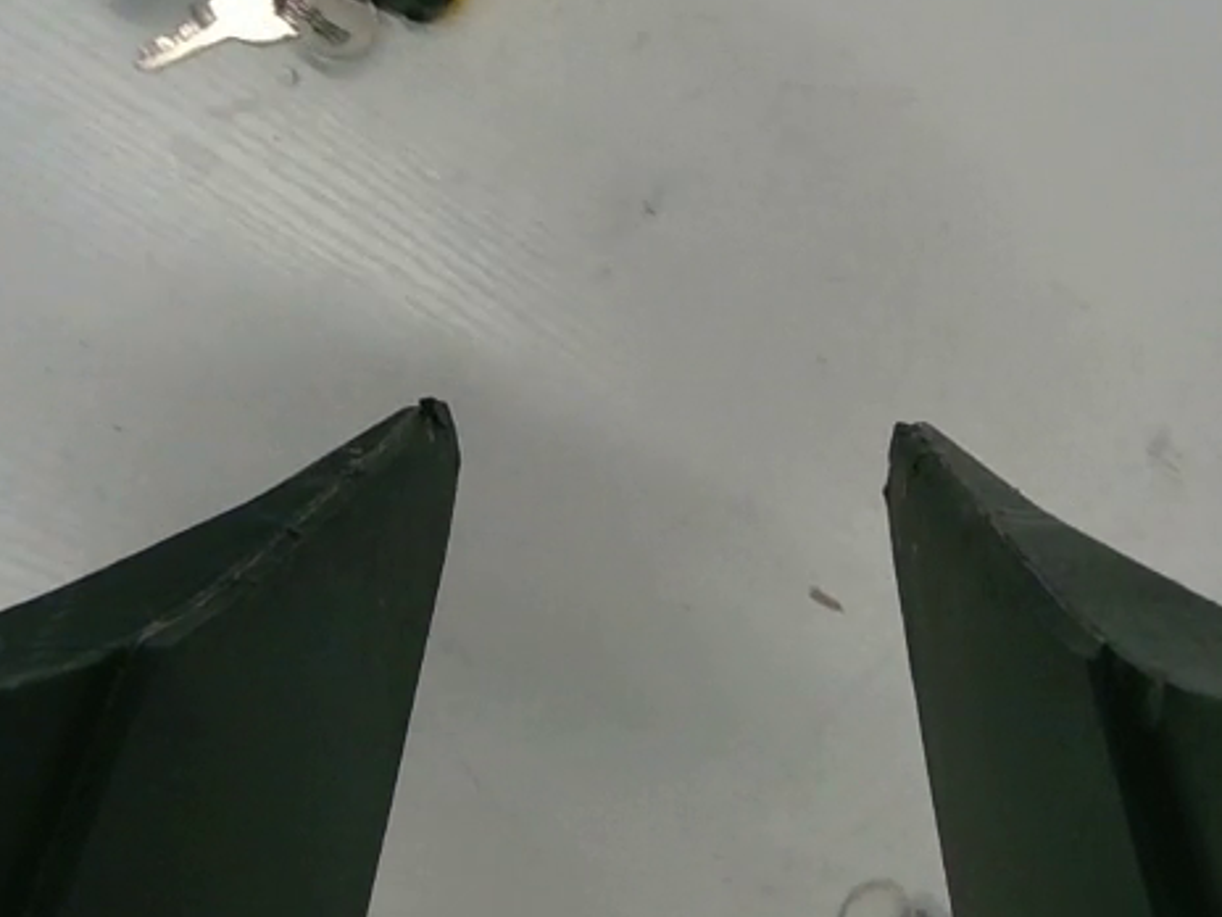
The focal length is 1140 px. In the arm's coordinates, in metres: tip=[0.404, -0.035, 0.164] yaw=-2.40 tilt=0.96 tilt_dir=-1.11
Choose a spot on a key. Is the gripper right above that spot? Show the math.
Key: at (240, 11)
Going straight down, the gripper lands at: (467, 383)
Gap right in the image ≈ -0.056 m
Gap up in the image ≈ 0.090 m
Image right, in the arm's axes = (cos(yaw), sin(yaw)) = (cos(-2.40), sin(-2.40)) = (-0.737, -0.675)
Image up, in the arm's axes = (-sin(yaw), cos(yaw)) = (0.675, -0.737)
Move = gap right × image right + gap up × image up = -0.056 × (-0.737, -0.675) + 0.090 × (0.675, -0.737) = (0.102, -0.029) m
Target = tip + move = (0.404, -0.035) + (0.102, -0.029) = (0.506, -0.064) m
Length of the move = √(0.102² + (-0.029)²) = 0.106 m
Lined up (within 0.02 m)? 0.106 ≥ 0.02, so no
